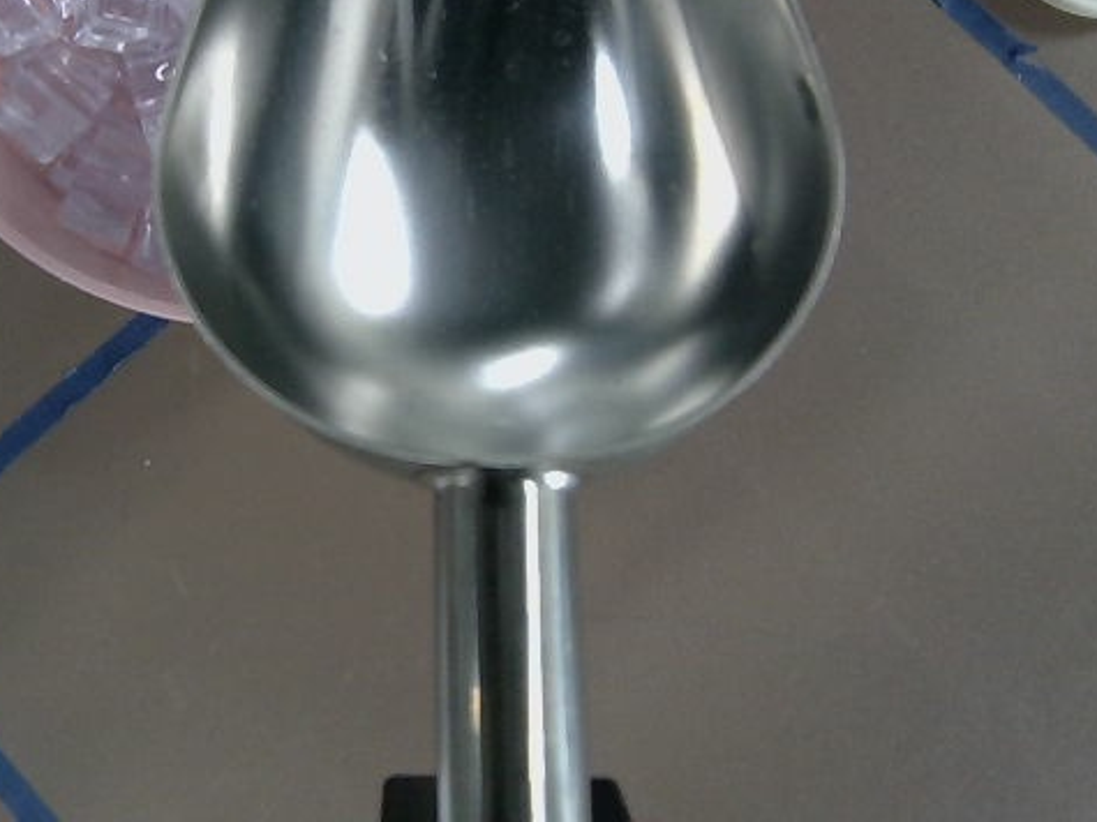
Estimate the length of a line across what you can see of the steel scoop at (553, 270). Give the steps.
Physical size ≈ 8.0 cm
Edge pixels: (186, 294), (832, 253)
Size in pixels = √((832 - 186)² + (294 - 253)²) = 647 px
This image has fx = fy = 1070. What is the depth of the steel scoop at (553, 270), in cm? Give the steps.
Distance = focal length · physical size / size in pixels = 1070 · 8.0 / 647 = 13.2 cm
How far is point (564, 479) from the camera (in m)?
0.122
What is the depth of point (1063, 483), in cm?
33.7
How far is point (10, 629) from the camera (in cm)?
34.6
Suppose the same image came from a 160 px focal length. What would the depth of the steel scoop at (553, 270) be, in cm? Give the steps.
Distance = focal length · physical size / size in pixels = 160 · 8.0 / 647 = 2.0 cm
